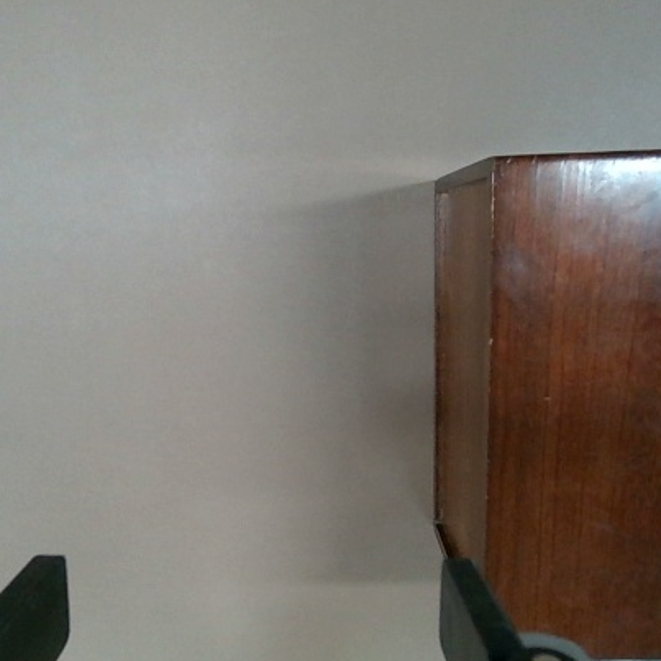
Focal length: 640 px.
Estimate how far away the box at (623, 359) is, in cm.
42.9
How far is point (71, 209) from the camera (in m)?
0.61
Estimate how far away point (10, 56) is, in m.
0.59
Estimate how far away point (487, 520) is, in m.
0.42
